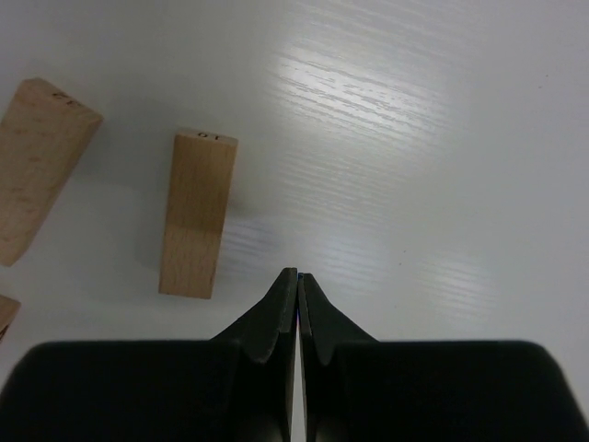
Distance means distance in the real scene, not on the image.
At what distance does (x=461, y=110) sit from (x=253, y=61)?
0.095 metres

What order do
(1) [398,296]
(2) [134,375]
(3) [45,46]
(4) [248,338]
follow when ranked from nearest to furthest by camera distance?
(2) [134,375], (4) [248,338], (3) [45,46], (1) [398,296]

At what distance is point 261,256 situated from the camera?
180 mm

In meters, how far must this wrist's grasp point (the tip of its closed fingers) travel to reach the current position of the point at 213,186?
0.050

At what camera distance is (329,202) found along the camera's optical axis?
0.173 m

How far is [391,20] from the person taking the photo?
0.144m

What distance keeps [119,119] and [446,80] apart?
0.456 feet

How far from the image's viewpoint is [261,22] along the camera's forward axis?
138 millimetres

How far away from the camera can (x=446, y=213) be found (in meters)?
0.185

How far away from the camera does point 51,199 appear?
0.144 meters

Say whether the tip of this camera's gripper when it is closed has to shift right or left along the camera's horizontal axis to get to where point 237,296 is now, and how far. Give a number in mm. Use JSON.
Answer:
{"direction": "left", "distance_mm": 30}

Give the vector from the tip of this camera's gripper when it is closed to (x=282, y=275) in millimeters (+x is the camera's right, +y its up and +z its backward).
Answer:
(-4, 3, 18)

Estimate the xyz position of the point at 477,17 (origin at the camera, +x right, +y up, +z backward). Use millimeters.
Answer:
(73, 86, -148)

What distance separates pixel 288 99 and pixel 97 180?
0.289ft

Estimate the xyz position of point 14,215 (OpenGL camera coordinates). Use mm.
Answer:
(-114, 4, -142)

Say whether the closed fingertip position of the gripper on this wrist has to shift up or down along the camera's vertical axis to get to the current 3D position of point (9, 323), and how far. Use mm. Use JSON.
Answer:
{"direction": "down", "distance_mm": 25}

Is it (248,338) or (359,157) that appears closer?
(248,338)

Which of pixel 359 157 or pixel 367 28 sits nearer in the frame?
pixel 367 28

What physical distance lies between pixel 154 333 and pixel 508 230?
0.198 meters

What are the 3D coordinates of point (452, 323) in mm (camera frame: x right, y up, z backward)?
(92, -60, -219)

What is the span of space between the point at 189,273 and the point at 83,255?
51mm

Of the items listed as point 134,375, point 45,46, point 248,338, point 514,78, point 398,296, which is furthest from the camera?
point 398,296

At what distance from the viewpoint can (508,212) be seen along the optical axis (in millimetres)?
191

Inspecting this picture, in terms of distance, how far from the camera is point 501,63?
0.157 meters

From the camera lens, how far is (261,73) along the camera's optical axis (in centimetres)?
14.5

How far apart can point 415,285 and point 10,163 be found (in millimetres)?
194
